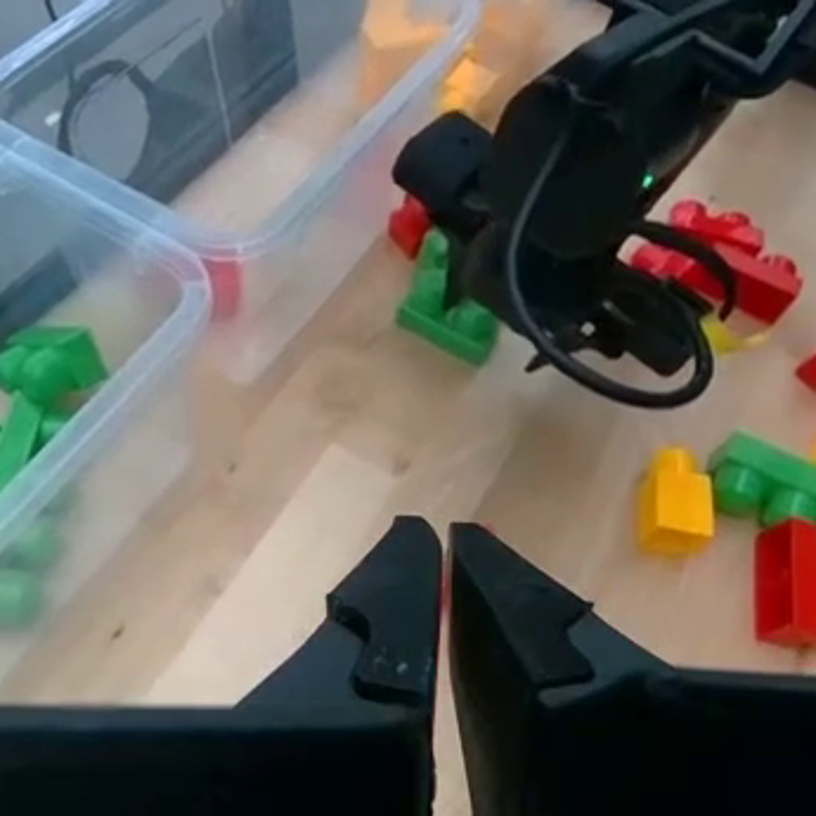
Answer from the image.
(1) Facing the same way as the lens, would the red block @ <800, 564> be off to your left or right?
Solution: right
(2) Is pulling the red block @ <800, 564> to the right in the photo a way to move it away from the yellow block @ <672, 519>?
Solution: yes
